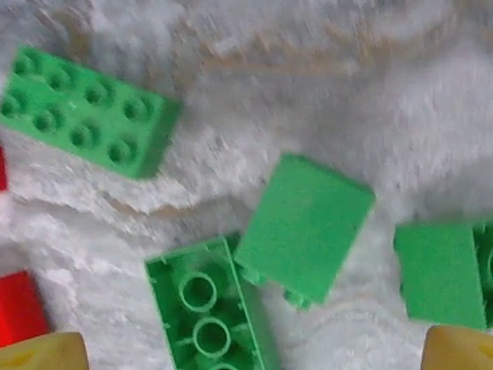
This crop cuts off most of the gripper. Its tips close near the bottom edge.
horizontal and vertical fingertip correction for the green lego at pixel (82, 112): 6.2 cm to the left / 0.5 cm up
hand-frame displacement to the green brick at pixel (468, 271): 6.3 cm to the right / 2.4 cm down / 5.6 cm forward
